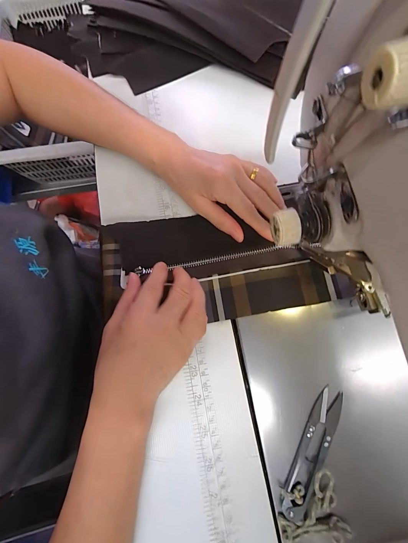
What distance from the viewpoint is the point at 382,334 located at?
313 millimetres

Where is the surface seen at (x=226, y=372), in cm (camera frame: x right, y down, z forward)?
(2.1, 9.4, 24.5)

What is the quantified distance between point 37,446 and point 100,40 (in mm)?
475

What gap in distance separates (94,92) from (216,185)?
0.167 m

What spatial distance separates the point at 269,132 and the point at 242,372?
203mm

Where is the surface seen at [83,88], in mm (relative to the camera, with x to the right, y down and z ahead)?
(-125, -190, 272)

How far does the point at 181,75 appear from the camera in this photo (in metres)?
0.342

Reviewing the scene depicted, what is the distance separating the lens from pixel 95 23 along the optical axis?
1.150 feet

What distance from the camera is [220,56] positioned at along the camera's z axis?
328 mm

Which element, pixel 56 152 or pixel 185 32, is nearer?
pixel 185 32

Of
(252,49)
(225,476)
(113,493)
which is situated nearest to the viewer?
(113,493)

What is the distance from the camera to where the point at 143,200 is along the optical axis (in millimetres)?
299

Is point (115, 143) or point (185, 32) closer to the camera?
point (115, 143)

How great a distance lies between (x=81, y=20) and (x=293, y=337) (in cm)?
54.5

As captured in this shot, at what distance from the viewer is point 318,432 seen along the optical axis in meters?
0.223

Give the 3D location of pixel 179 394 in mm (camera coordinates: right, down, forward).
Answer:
(-22, 113, 242)

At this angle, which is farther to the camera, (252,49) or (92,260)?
(92,260)

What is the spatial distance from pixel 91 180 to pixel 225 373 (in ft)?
1.769

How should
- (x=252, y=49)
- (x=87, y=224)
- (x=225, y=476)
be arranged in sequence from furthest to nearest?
(x=87, y=224), (x=252, y=49), (x=225, y=476)

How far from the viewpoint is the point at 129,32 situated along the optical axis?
1.111 feet

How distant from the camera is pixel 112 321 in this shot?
0.223m

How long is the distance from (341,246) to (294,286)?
0.123m

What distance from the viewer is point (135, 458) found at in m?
0.201
